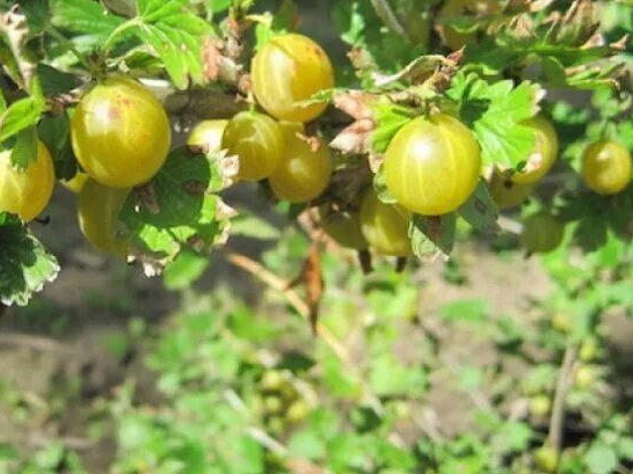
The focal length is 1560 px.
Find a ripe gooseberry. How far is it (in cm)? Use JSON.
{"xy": [121, 133], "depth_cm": 22.5}
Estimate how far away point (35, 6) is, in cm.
23.5
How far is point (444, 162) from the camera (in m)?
0.230
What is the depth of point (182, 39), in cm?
23.6
